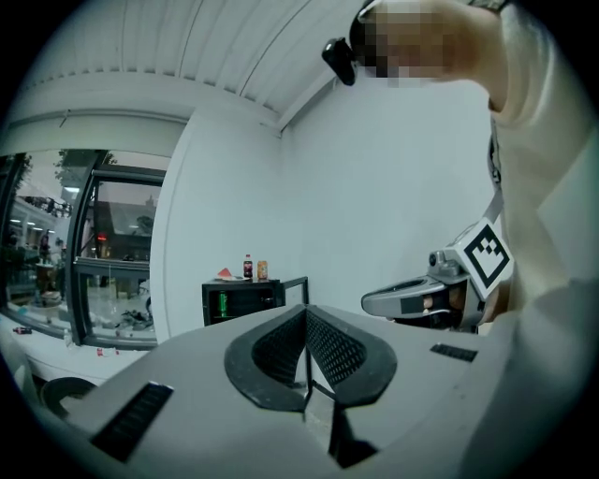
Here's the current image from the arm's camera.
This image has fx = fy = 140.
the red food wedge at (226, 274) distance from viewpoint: 80.9 centimeters
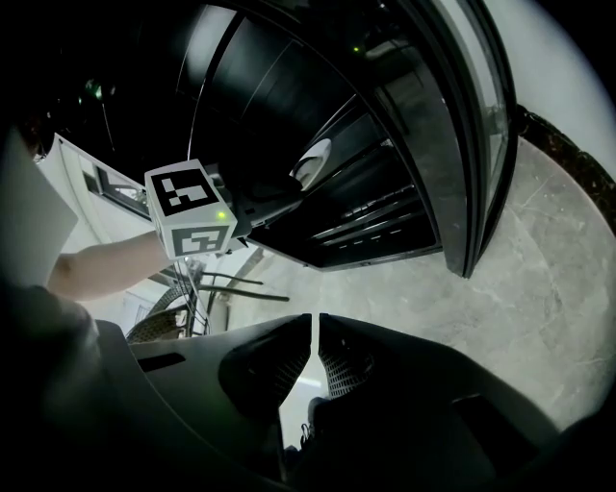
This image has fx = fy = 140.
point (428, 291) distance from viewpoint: 24.3 centimeters
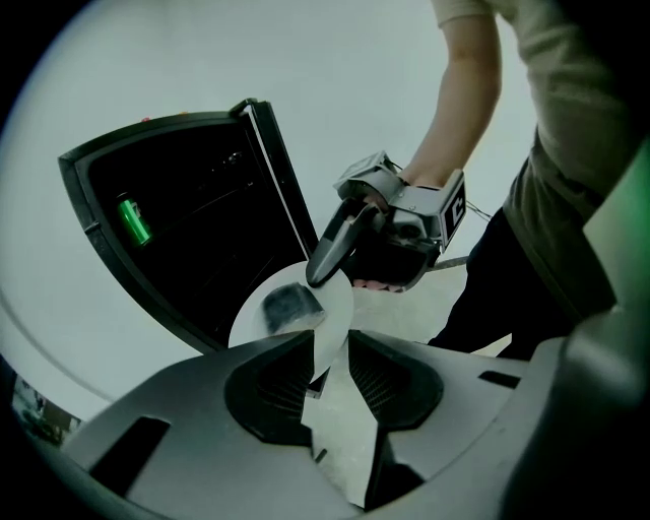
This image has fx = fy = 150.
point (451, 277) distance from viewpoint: 90.3 centimeters
